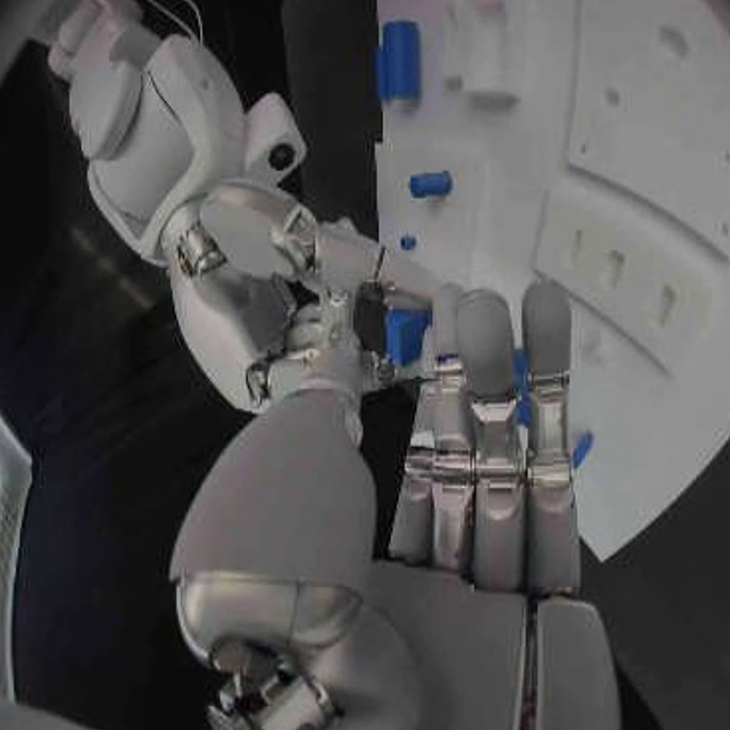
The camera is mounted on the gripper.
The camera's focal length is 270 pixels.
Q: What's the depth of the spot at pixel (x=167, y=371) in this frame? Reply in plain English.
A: The spot at pixel (x=167, y=371) sits about 110.5 cm away.
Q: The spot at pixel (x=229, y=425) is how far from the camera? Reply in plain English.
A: Maybe 85.4 cm.
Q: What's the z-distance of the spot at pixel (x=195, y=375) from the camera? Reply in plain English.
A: 105.2 cm.
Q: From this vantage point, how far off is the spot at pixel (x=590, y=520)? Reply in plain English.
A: Estimated at 18.1 cm.
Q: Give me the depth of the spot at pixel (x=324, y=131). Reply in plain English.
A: The depth is 40.0 cm.
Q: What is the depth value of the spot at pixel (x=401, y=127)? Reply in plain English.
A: The camera is 24.7 cm from the spot at pixel (x=401, y=127).
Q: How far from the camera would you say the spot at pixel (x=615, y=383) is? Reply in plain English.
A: The spot at pixel (x=615, y=383) sits about 13.7 cm away.
